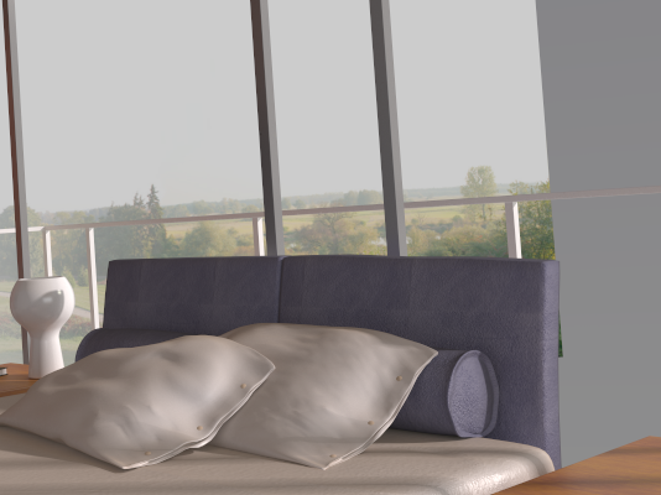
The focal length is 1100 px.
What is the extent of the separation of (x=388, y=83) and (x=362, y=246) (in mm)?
19544

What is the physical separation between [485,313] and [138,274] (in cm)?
135

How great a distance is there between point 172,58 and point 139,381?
20374 millimetres

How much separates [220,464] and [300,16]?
68.7 ft

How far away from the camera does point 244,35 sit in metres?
22.4

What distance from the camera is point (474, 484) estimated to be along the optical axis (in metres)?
2.12

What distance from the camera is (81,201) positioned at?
22151 mm

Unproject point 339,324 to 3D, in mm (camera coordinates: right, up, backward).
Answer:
(22, -198, -2856)

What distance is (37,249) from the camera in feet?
72.4

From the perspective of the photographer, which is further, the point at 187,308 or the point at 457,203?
the point at 457,203

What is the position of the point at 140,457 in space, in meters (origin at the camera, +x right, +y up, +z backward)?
(-0.40, -0.44, -2.33)

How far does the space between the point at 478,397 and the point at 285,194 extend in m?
20.3

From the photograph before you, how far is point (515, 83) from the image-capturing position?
75.8ft

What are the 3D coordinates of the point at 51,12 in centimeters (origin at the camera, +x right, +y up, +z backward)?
(-573, 481, -2196)

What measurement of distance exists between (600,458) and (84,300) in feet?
68.1

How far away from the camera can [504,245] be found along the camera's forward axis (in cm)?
2318

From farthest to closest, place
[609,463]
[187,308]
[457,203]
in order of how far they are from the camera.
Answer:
[457,203]
[187,308]
[609,463]

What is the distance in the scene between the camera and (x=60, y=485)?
2.18 metres

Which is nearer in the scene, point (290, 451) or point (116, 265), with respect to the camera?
point (290, 451)

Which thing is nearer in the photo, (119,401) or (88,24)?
(119,401)

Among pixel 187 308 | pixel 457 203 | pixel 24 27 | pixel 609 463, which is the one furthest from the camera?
pixel 24 27

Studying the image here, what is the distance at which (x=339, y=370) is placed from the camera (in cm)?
246

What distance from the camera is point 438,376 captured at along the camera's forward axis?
242 cm
